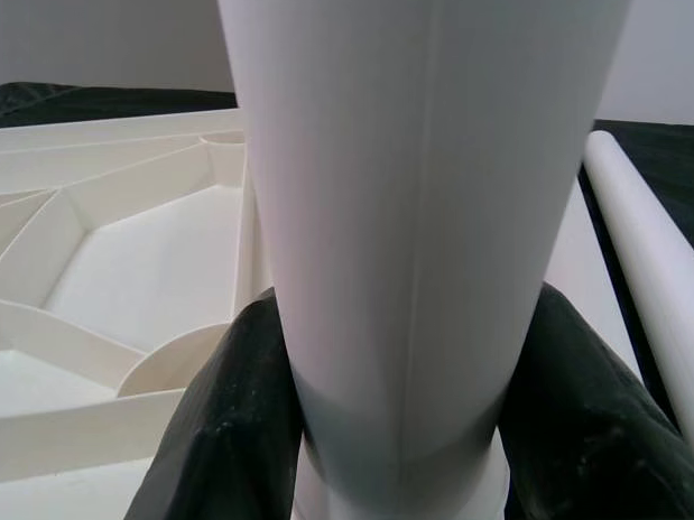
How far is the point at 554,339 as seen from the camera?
0.207 feet

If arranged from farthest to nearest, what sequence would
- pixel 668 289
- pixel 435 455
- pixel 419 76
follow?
pixel 668 289 → pixel 435 455 → pixel 419 76

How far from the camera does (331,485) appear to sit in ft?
0.253

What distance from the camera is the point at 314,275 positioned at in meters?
0.054

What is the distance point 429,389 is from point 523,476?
0.076 ft

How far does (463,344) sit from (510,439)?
0.081 feet

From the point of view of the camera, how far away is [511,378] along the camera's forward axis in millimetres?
67

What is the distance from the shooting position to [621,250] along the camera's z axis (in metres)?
0.225

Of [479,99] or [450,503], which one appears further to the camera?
[450,503]

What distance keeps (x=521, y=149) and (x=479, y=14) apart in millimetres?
16

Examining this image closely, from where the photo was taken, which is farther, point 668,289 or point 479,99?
point 668,289

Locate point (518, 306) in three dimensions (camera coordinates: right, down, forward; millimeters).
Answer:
(22, 6, 57)

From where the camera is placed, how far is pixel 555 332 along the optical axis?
0.064 m

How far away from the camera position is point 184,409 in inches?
2.37

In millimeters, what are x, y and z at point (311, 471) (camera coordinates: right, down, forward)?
(-6, 37, 79)

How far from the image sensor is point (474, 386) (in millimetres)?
60

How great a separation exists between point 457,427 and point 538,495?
0.014 meters

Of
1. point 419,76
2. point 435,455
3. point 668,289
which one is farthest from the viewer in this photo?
point 668,289

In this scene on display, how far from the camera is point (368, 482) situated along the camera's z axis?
7.2cm

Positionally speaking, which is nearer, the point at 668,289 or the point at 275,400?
the point at 275,400

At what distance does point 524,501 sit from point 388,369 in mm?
33

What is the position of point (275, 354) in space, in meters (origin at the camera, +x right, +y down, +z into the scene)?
(-0.010, 0.013, 0.064)
